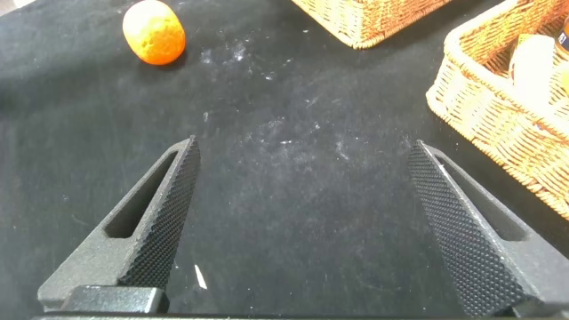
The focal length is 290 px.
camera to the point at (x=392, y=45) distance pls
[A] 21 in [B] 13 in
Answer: B
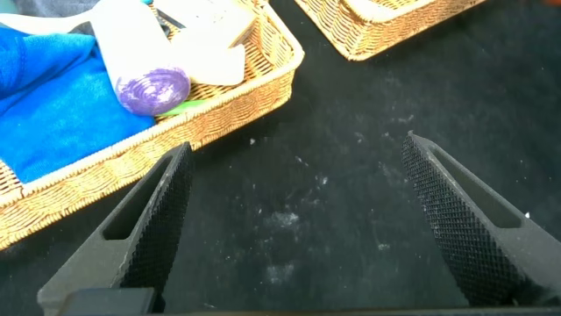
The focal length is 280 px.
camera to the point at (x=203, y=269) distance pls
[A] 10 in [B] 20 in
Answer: A
